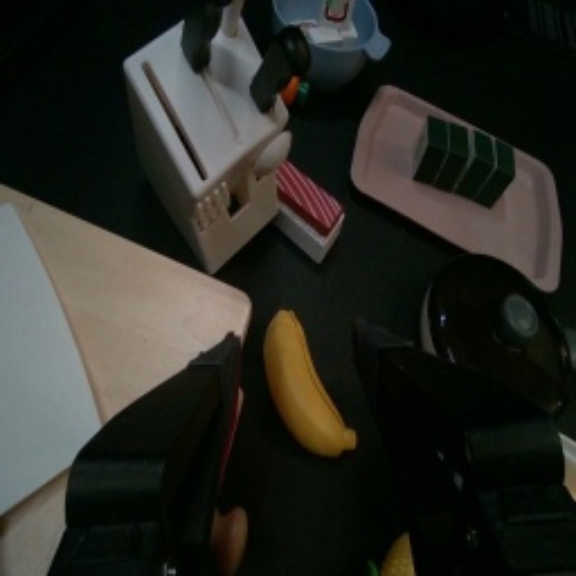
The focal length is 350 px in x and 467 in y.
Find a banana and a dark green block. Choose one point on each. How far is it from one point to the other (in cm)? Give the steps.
Banana: pixel (307, 388), depth: about 23.9 cm
Dark green block: pixel (469, 158), depth: about 35.1 cm
Offset across the image: about 22.5 cm
Depth offset = 35.1 - 23.9 = 11.2 cm
Straight-line distance = sqrt(offset across the image^2 + depth offset^2) = sqrt(22.5^2 + 11.2^2) = 25.1 cm
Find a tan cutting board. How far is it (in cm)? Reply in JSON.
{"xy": [91, 338], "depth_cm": 14.4}
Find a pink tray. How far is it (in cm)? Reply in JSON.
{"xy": [514, 226], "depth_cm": 37.8}
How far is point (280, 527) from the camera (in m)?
0.231
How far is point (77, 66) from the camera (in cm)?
37.6
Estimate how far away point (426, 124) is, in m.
0.368
